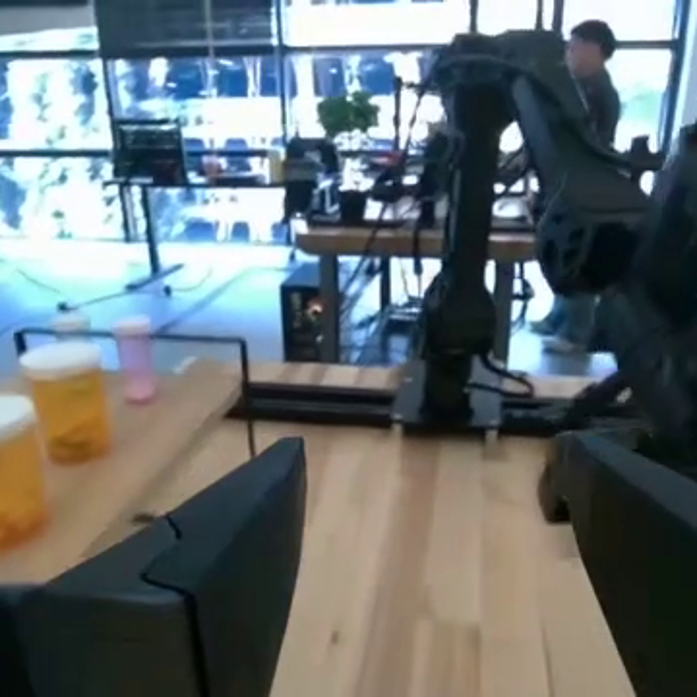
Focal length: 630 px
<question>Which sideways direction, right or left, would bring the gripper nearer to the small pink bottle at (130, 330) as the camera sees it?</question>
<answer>left</answer>
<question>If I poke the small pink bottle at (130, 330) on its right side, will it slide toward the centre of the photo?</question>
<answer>no</answer>
